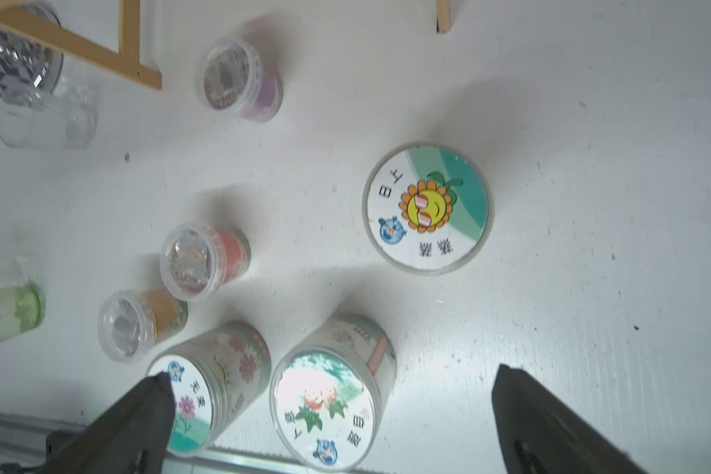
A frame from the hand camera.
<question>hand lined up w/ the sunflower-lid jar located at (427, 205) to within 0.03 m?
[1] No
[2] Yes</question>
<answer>1</answer>
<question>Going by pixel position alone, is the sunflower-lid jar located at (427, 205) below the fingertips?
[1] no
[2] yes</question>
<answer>1</answer>
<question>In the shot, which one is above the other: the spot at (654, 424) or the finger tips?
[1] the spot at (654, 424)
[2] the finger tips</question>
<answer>2</answer>
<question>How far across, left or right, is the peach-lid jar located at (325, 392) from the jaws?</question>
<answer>Right: 0.011 m.</answer>
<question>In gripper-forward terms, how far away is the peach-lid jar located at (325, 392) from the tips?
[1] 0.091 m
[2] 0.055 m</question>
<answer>1</answer>
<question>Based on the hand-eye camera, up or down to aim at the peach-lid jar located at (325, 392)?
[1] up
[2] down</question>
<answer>2</answer>
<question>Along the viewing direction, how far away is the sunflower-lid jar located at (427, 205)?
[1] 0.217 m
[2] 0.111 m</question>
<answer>1</answer>
